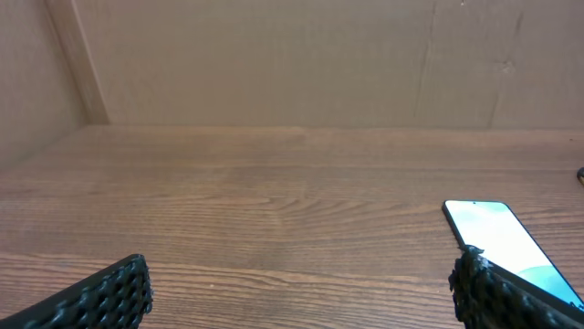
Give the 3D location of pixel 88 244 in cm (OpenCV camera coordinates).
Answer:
(-24.1, 9.3, 34.5)

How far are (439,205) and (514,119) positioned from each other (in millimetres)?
337

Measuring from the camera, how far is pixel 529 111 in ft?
1.834

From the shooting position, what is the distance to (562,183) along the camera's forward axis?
408 mm

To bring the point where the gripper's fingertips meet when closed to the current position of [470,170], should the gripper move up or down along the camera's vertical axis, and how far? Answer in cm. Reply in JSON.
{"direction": "up", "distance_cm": 2.6}

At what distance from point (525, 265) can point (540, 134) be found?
0.376m

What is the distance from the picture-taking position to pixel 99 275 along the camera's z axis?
7.4 cm

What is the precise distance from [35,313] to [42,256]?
0.366m

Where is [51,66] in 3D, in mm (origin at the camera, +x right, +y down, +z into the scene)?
(-494, -202, 600)

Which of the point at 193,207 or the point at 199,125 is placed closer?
the point at 193,207

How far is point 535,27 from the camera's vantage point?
49.0 cm

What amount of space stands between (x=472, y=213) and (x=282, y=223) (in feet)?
0.743

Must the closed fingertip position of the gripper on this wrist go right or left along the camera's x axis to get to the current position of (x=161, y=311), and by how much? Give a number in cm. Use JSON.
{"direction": "left", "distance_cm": 11.7}

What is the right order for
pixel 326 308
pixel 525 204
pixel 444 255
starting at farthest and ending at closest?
1. pixel 525 204
2. pixel 444 255
3. pixel 326 308

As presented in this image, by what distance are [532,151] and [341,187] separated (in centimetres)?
34.1

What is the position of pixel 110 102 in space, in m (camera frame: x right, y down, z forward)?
(-0.397, -0.135, 0.642)

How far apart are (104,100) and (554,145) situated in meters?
0.876

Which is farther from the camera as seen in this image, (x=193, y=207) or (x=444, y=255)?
(x=193, y=207)

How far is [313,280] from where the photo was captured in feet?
0.948

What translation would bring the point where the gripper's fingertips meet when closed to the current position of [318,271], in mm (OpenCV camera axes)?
(26, 73, 202)

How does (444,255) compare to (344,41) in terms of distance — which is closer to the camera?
(444,255)

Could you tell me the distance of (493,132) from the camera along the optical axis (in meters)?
0.553

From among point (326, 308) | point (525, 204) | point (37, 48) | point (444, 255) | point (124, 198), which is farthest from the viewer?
point (37, 48)

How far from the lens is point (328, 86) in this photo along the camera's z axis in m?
0.570

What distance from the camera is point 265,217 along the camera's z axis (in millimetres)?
375

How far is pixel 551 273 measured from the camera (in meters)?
0.273

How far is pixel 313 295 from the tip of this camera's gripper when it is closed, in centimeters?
20.0
